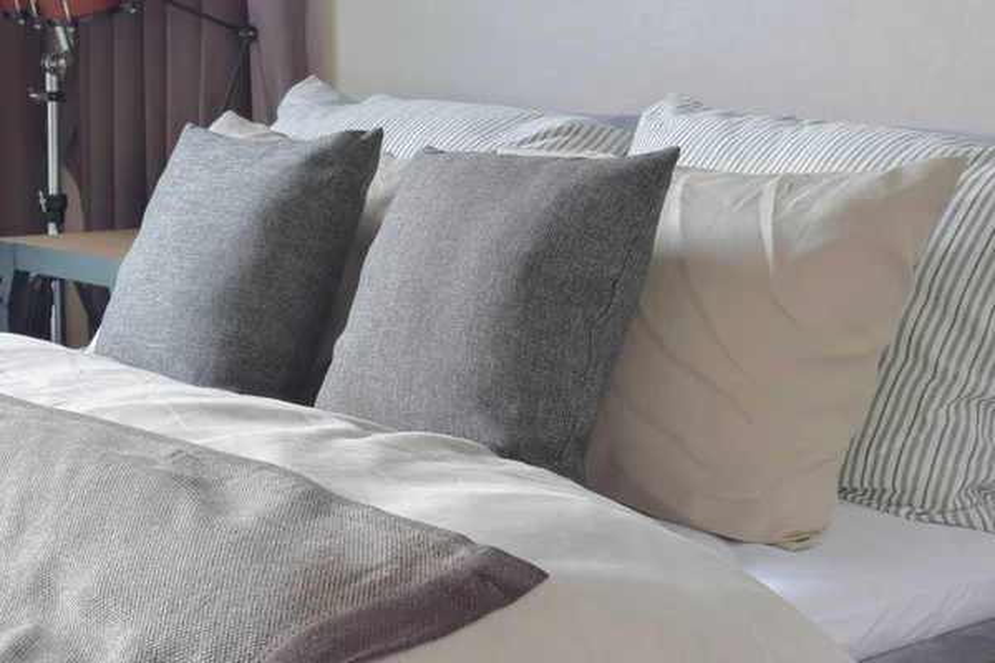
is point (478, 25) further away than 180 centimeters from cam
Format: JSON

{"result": true}

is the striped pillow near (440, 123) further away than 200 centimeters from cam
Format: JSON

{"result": true}

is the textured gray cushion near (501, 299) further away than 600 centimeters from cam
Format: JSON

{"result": false}

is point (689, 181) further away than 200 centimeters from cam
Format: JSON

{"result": true}

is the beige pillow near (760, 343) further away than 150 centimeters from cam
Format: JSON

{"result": true}

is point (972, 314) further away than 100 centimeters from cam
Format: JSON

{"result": true}

